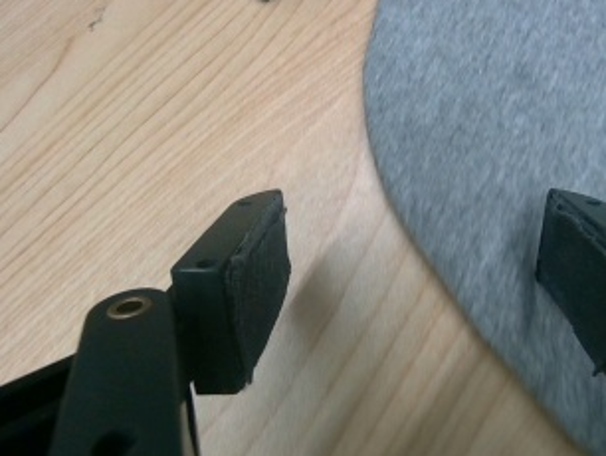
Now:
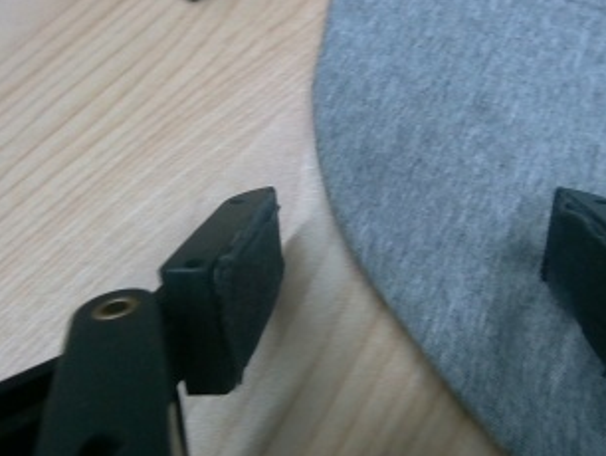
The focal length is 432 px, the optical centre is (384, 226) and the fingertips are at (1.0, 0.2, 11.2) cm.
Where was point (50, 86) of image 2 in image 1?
[147, 78]
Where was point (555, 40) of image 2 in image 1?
[594, 18]
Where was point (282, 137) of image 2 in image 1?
[344, 115]
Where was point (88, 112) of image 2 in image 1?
[177, 99]
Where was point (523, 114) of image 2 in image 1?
[562, 84]
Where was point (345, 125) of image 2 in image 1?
[391, 101]
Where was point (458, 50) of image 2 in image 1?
[499, 28]
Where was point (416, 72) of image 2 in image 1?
[458, 50]
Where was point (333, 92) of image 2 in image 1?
[381, 72]
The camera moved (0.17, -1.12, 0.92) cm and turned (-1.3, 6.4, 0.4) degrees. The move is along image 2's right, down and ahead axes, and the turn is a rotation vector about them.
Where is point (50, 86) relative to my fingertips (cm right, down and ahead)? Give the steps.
Match in image 1: (147, 78)
Lens distortion: small
With the camera's turn undone = (147, 78) rotated by (1.3, -6.4, -0.4) degrees = (76, 58)
Parallax in y = 58 − 86 = -28 px
Pixels from centre = 58 − 226 = -168 px
Depth = (focal length × move down − pixels from centre × move ahead) / parallax = (432 × (-1.12) − (-168) × 0.92) / (-28) = (-483.84 − (-154.56)) / (-28) = -329.28 / (-28) = 11.8 cm
Right of the camera = (x − centre x) × depth / focal length = (50 − 384) × 11.8 / 432 = -9.1 cm
Down from the camera = (y − centre y) × depth / focal length = (86 − 226) × 11.8 / 432 = -3.8 cm
Offset = (right, down, depth) − fingertips = (-9.1, -3.8, 11.8) − (1.0, 0.2, 11.2) = (-10.1, -4.0, 0.6) cm
Between the fingers? no
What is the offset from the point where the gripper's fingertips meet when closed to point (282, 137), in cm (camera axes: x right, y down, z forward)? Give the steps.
Match in image 1: (344, 115)
Lens distortion: small
With the camera's turn undone = (344, 115) rotated by (1.3, -6.4, -0.4) degrees = (293, 103)
Parallax in y = 103 − 137 = -34 px
Pixels from centre = 103 − 226 = -123 px
Depth = (focal length × move down − pixels from centre × move ahead) / parallax = (432 × (-1.12) − (-123) × 0.92) / (-34) = (-483.84 − (-113.16)) / (-34) = -370.68 / (-34) = 10.9 cm
Right of the camera = (x − centre x) × depth / focal length = (282 − 384) × 10.9 / 432 = -2.6 cm
Down from the camera = (y − centre y) × depth / focal length = (137 − 226) × 10.9 / 432 = -2.2 cm
Offset = (right, down, depth) − fingertips = (-2.6, -2.2, 10.9) − (1.0, 0.2, 11.2) = (-3.6, -2.4, -0.3) cm
Between the fingers? no
